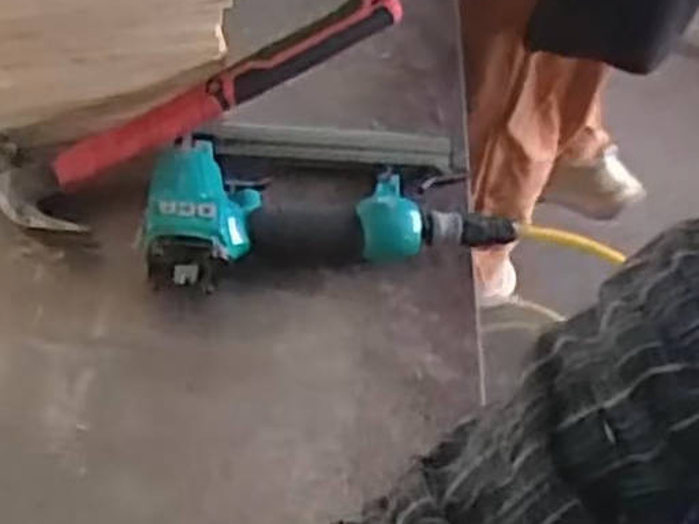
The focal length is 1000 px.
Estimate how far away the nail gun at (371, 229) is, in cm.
73.7
